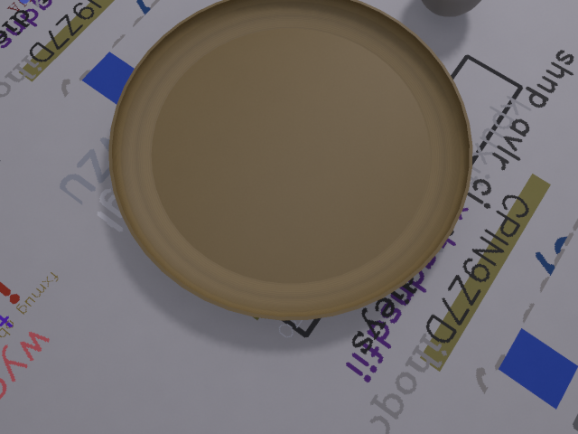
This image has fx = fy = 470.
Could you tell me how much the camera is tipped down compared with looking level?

Approx. 73 degrees.

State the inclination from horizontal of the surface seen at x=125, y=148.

Approx. 29 degrees.

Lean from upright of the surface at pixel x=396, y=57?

Approx. 73 degrees.

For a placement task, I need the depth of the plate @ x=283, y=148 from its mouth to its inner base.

Approx. 0.4 in.

